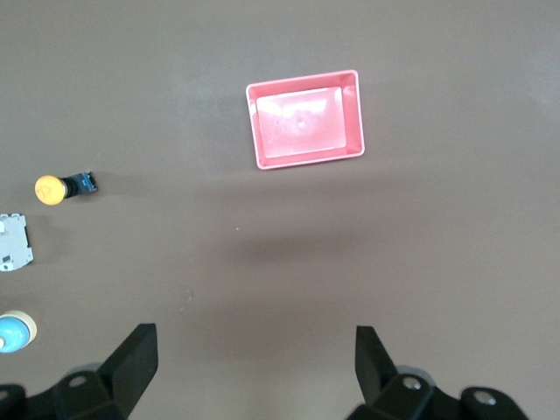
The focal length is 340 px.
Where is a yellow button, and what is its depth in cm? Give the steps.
Location: (49, 187)
Edges: (35, 190), (66, 190)
Apparent span = 66 - 35 = 31 px
True span ~ 3.9 cm
Depth = focal length * true span / apparent span = 340 * 3.9 / 31 = 42.8 cm
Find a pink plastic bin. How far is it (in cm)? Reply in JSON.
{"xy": [306, 118], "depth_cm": 50.6}
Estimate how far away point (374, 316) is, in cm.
57.7
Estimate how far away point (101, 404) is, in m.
0.094
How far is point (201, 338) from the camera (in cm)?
57.5
